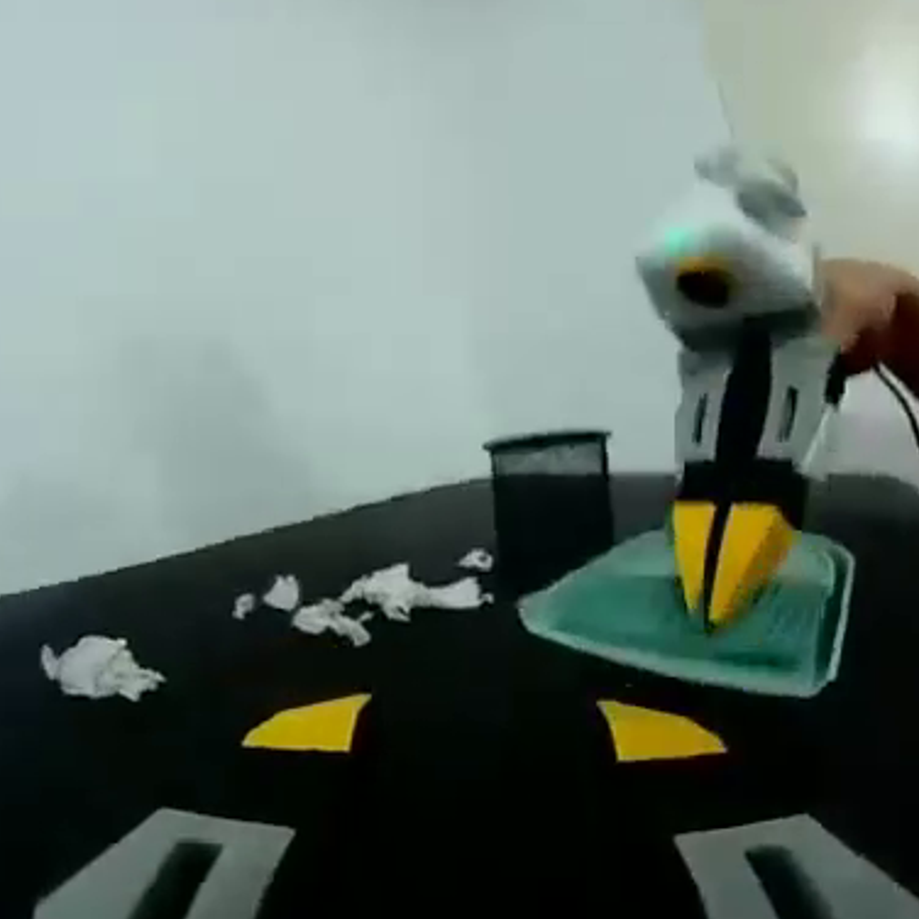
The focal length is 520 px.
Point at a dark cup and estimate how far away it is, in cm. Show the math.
Position in the image: (548, 475)
Edges: (494, 517), (608, 506)
Apparent size = √((608 - 494)² + (517 - 506)²) = 115 px
Actual size ≈ 7.6 cm
Distance = focal length · actual size / apparent size = 520 · 7.6 / 115 = 34.4 cm
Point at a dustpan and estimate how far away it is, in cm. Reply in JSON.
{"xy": [619, 609], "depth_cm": 25.1}
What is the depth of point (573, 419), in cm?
86.1
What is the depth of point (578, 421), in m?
0.86
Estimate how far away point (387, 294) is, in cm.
76.8
